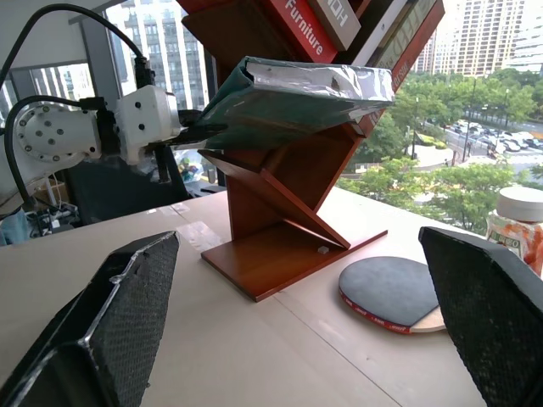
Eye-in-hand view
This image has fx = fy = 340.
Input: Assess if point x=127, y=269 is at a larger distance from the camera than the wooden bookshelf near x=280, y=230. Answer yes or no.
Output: no
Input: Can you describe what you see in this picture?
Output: Between my two black gripper fingers I see a pale table with a reddish-brown zigzag bookshelf, a table tennis paddle and a jar, while a white robot arm holds a shiny teal book near the shelf, with trees, parked cars and buildings outside the windows.
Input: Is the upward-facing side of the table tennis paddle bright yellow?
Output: No, it's dark grey or black.
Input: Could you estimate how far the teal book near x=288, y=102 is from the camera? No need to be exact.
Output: 10 in
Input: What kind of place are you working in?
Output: An indoor room with large windows
